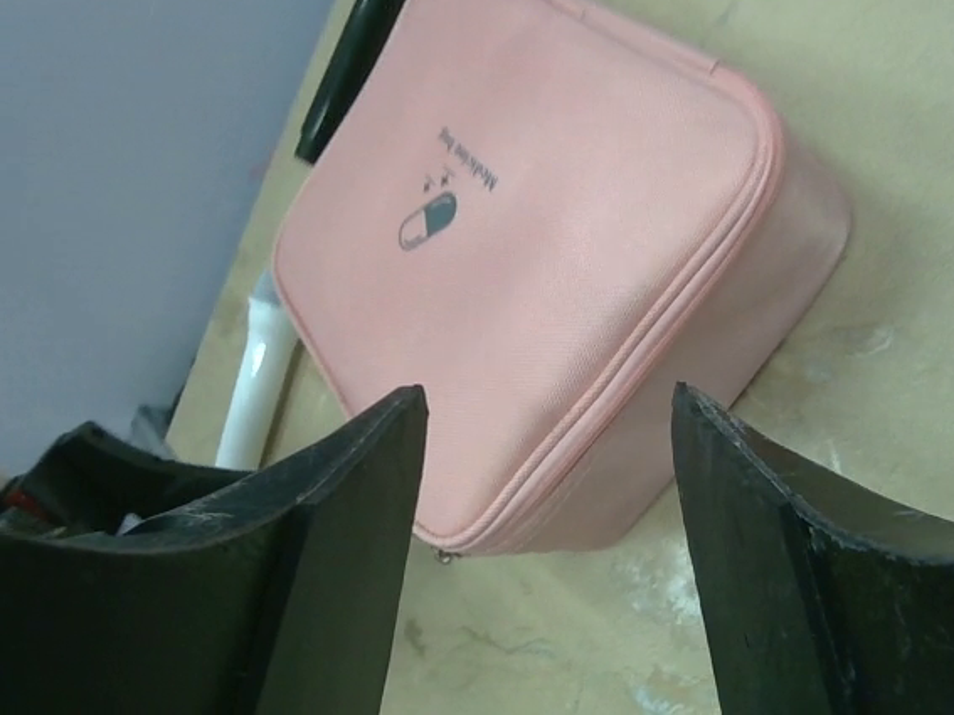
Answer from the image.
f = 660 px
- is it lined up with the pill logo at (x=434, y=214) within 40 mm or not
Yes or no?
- no
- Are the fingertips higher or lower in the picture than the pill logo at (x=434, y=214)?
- The fingertips are lower in the picture.
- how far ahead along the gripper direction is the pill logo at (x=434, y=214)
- About 149 mm along the axis.
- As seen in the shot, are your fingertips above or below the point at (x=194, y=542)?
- In the shot, the fingertips are above the point at (x=194, y=542).
